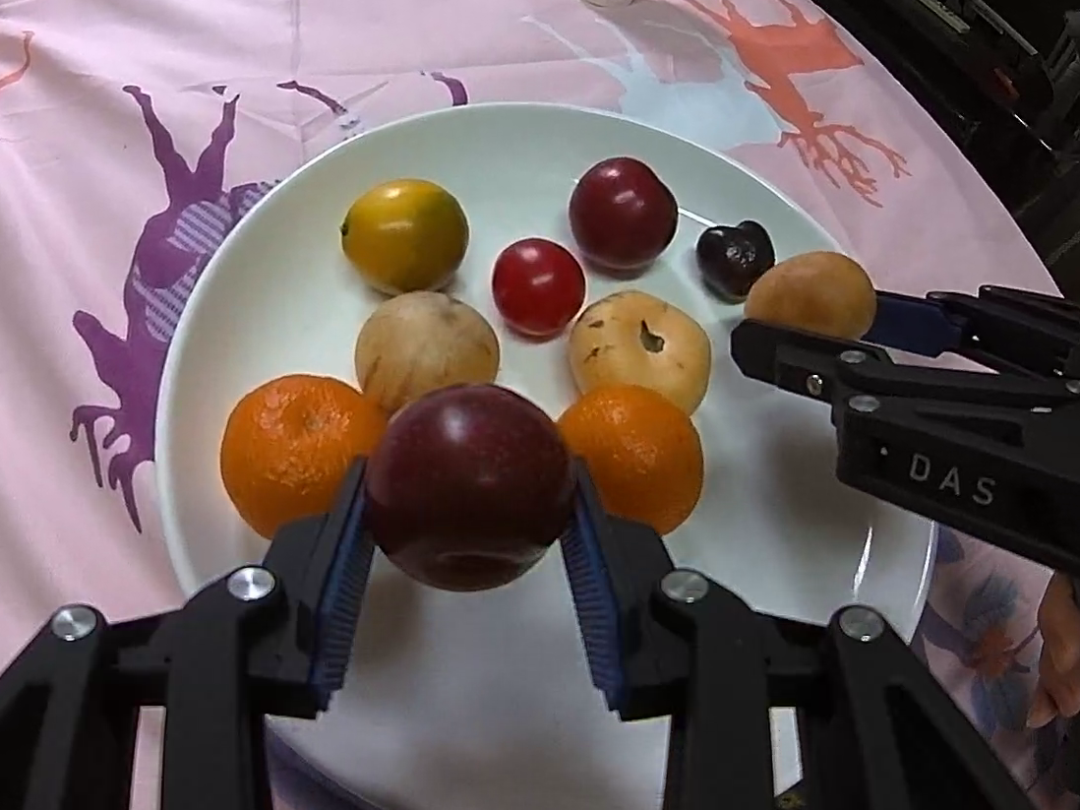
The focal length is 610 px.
The dark red plum measures 4 centimeters across.
The camera sees the dark red plum at a depth of 9 centimeters.
Between the tablecloth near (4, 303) and the white plate, the object deeper in the scene is the tablecloth.
